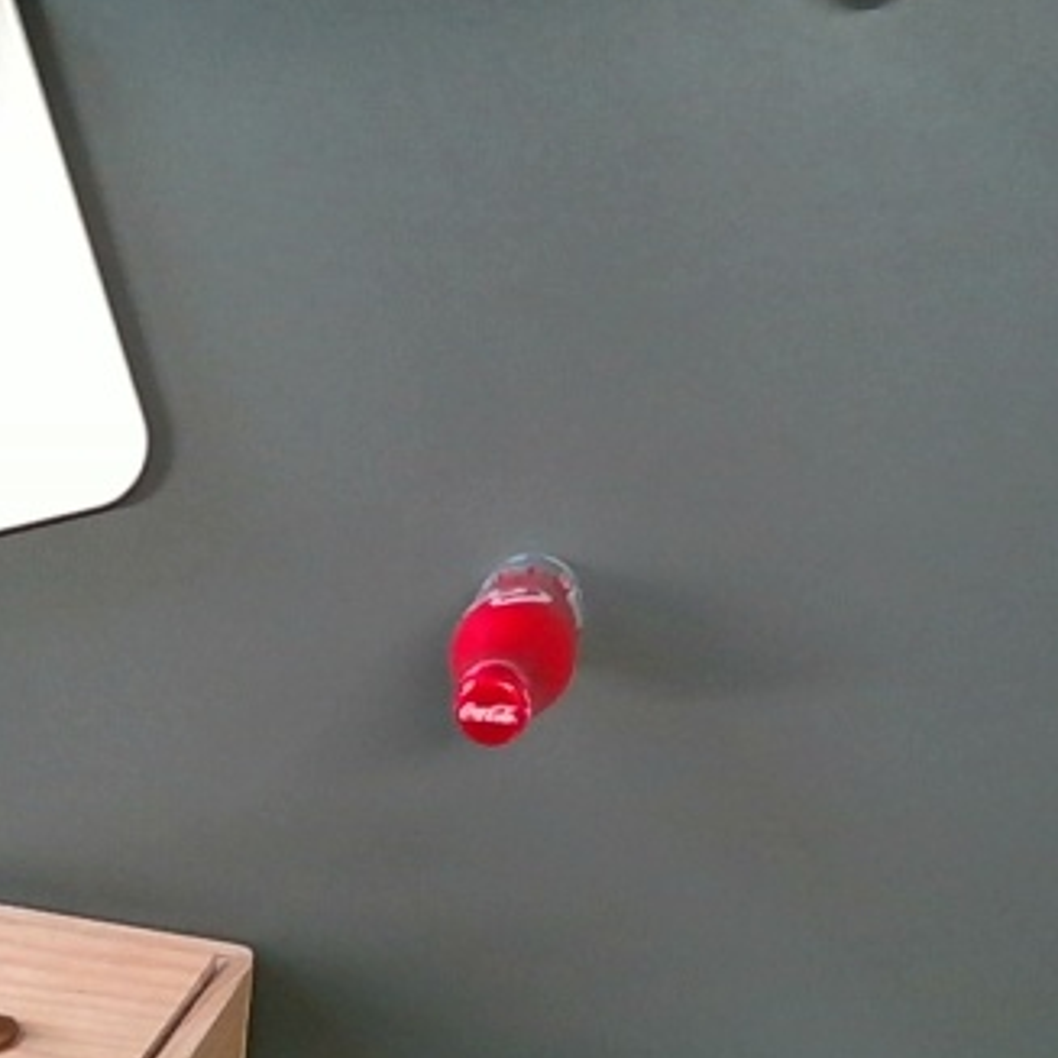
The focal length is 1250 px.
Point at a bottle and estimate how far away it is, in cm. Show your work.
Location: (519, 629)
Endpoints: (454, 640), (573, 660)
Size in pixels = sqrt((573 - 454)**2 + (660 - 640)**2) = 121 px
True size ~ 4.9 cm
Distance from the camera = focal length * true size / size in pixels = 1250 * 4.9 / 121 = 50.6 cm
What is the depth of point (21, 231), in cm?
58.2
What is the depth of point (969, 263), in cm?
55.7
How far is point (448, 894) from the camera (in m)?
0.66
